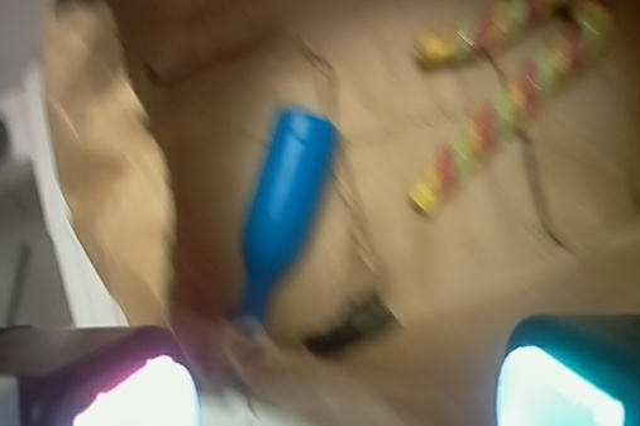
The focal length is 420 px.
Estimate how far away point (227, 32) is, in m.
0.245
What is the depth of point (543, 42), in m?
0.239
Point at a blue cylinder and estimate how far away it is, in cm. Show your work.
Position in the image: (295, 173)
Endpoints: (250, 317), (313, 115)
Apparent size = √((313 - 250)² + (317 - 115)²) = 212 px
True size ≈ 11.6 cm
Distance = focal length · true size / apparent size = 420 · 11.6 / 212 = 23.0 cm
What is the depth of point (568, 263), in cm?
22.8
